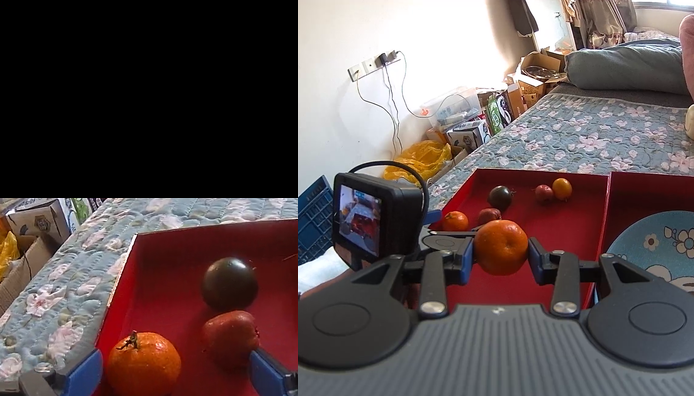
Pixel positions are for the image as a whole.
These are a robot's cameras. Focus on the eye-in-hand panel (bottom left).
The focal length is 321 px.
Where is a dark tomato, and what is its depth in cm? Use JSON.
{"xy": [230, 283], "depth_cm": 20.2}
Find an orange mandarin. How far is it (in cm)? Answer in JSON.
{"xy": [144, 366], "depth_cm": 16.1}
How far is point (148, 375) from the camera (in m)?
0.160
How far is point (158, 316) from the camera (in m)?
0.226
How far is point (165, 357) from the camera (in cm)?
16.6
